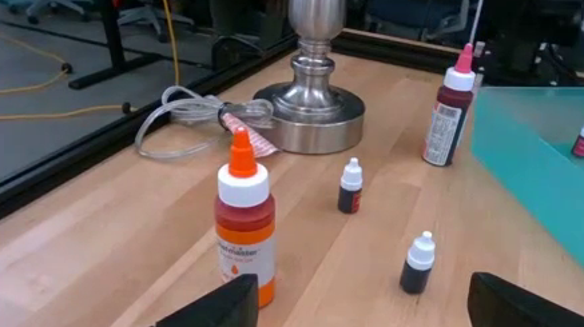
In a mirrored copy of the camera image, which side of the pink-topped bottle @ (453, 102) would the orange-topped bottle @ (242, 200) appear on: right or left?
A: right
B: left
A
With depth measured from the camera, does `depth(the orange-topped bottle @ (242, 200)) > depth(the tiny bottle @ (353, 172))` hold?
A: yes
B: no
B
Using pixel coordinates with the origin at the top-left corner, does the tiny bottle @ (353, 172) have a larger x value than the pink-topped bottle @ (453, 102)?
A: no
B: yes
A
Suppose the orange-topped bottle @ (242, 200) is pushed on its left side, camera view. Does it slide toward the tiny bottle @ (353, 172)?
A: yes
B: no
A
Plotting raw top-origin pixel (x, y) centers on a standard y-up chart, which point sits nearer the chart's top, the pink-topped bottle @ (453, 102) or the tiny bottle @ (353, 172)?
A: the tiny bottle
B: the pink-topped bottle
A
